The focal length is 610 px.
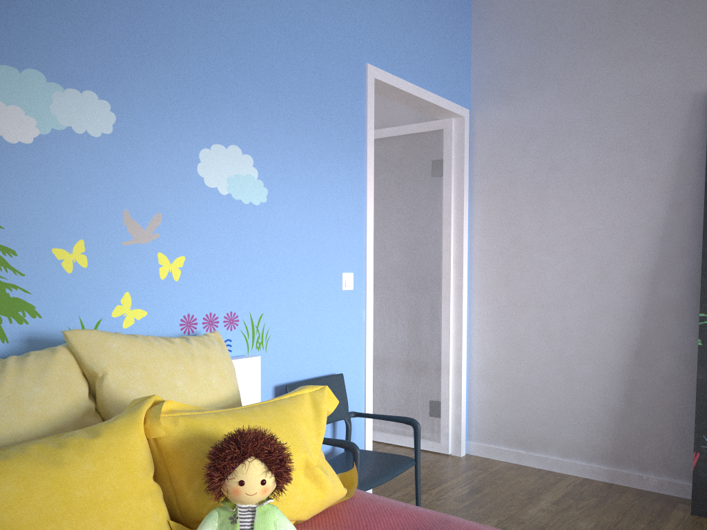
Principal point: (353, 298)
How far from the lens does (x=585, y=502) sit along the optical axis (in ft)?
9.88

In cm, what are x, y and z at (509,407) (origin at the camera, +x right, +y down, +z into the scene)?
(93, 65, 365)

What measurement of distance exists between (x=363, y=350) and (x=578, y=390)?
130 centimetres

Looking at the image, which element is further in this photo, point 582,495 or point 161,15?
point 582,495

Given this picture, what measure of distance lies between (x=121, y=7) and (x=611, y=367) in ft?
9.29

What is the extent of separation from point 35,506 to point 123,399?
49 cm

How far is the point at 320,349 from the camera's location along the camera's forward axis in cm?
272

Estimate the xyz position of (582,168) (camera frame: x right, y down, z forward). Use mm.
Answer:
(1256, -717, 3356)

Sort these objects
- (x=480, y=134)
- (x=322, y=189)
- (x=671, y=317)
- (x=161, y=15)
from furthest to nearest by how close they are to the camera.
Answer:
(x=480, y=134) → (x=671, y=317) → (x=322, y=189) → (x=161, y=15)

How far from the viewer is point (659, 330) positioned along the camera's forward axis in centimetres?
314

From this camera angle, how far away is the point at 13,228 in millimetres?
1689

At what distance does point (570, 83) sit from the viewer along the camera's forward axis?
3381mm

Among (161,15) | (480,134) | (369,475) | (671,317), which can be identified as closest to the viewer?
(161,15)

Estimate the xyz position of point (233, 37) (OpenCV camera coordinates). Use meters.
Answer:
(-0.45, -0.97, 2.28)

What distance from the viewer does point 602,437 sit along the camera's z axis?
333 centimetres

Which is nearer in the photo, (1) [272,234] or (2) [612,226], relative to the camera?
(1) [272,234]

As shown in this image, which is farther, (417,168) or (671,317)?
(417,168)

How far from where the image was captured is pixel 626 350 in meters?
3.24

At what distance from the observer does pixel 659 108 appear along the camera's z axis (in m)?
3.11

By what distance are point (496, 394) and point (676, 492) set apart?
1064 millimetres

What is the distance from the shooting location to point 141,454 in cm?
132

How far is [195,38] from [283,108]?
18.2 inches

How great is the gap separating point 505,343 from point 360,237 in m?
1.27
